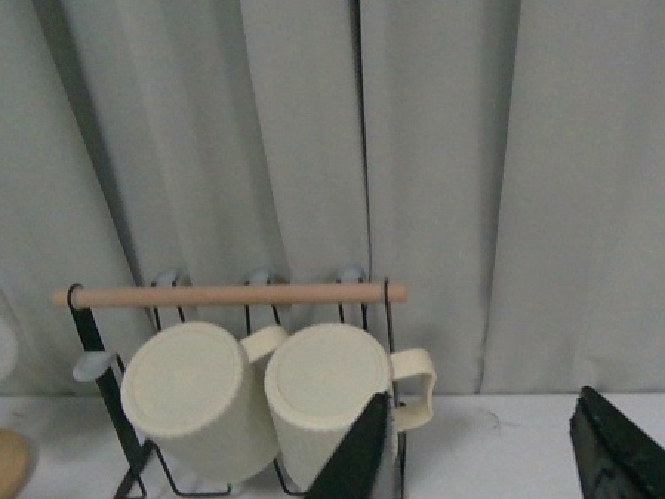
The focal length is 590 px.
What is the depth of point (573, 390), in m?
0.55
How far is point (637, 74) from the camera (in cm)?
37.0
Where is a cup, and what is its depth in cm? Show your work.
Position in the image: (328, 369)
Edge pixels: (274, 425), (412, 350)
Size in pixels = √((412 - 274)² + (425 - 350)²) = 157 px
Actual size ≈ 9.4 cm
Distance from the camera = focal length · actual size / size in pixels = 590 · 9.4 / 157 = 35.3 cm
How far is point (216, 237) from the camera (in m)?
0.45
